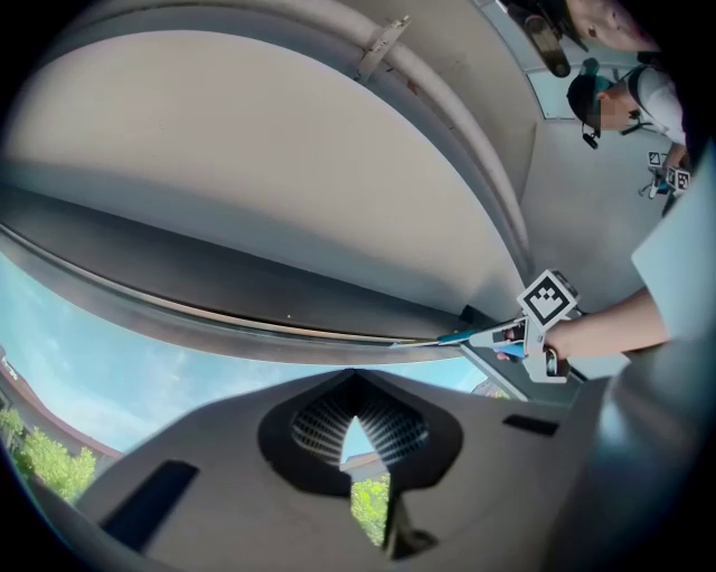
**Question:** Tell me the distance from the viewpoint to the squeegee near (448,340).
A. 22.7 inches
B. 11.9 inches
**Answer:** B

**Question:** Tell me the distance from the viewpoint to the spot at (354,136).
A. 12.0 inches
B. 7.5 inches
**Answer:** B

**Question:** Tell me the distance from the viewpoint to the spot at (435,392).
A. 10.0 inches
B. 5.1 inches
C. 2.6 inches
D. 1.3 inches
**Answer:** C

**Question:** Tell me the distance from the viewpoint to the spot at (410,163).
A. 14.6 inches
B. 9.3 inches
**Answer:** B

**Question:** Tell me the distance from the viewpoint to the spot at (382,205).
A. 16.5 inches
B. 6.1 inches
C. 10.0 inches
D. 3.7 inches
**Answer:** C

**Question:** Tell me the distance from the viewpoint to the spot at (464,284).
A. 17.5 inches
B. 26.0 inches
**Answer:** A

